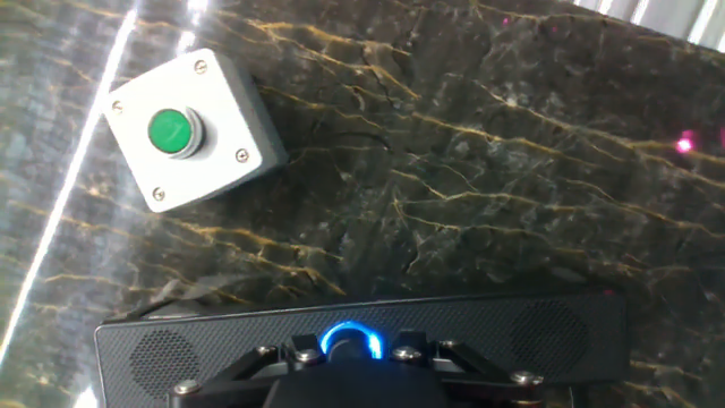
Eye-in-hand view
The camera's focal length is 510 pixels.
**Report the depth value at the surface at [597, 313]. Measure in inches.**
11.2 inches.

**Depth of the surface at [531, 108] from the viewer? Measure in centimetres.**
34.0 centimetres.

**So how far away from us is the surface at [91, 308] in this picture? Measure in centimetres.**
37.0 centimetres.

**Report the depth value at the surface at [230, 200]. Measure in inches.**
14.1 inches.

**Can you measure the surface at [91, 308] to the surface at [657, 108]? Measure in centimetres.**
41.3 centimetres.

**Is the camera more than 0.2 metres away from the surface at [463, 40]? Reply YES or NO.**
YES.

